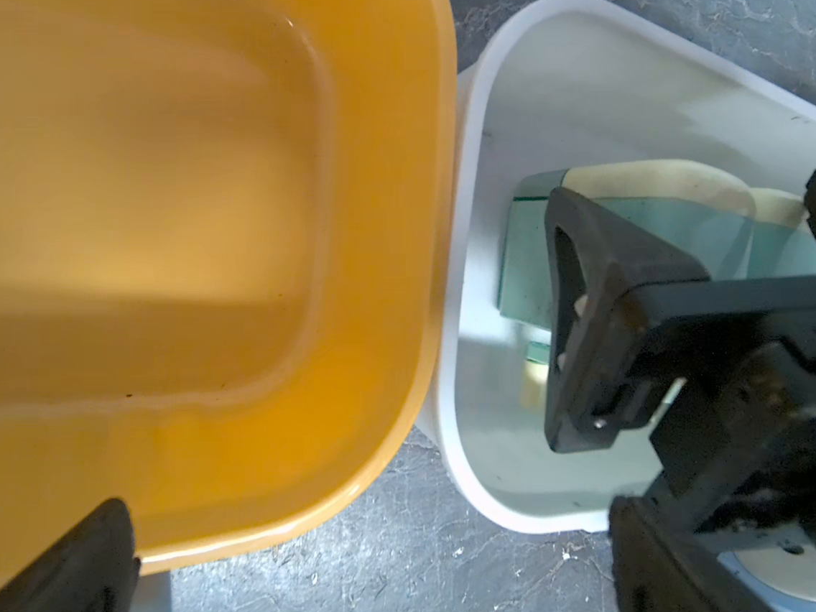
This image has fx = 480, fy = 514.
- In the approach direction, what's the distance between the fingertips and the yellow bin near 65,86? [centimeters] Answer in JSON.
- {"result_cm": 9.0}
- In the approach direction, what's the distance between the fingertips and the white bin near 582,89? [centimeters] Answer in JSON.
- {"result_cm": 14.9}
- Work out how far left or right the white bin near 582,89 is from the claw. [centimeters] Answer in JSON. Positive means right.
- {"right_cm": 9.1}
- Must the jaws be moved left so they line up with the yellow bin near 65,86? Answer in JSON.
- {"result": true}
